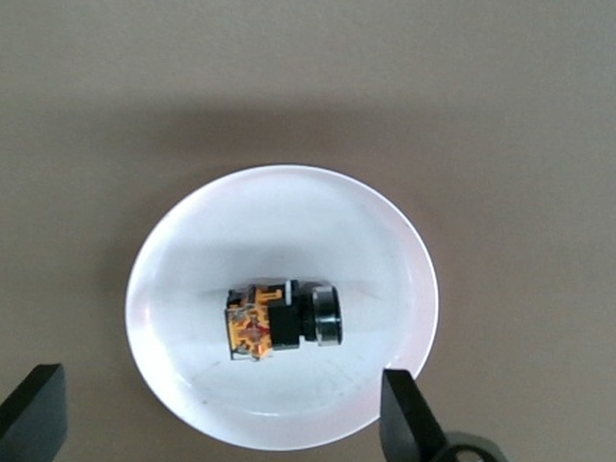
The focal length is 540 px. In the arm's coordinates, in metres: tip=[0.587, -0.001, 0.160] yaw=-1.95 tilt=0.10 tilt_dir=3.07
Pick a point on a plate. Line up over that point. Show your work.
Plate: pixel (274, 221)
Going straight down, the gripper lands at: (234, 229)
Offset right in the picture ≈ 0.024 m
Offset up in the picture ≈ 0.004 m
Picture right, in the arm's axes = (cos(yaw), sin(yaw)) = (cos(-1.95), sin(-1.95)) = (-0.370, -0.929)
Picture up, in the arm's axes = (-sin(yaw), cos(yaw)) = (0.929, -0.370)
Move = offset right × picture right + offset up × picture up = 0.024 × (-0.370, -0.929) + 0.004 × (0.929, -0.370) = (-0.005, -0.024) m
Goal = tip + move = (0.587, -0.001) + (-0.005, -0.024) = (0.582, -0.025) m
Distance to move = √((-0.005)² + (-0.024)²) = 0.025 m
Lined up before the move (within 0.02 m)? 0.025 ≥ 0.02, so no
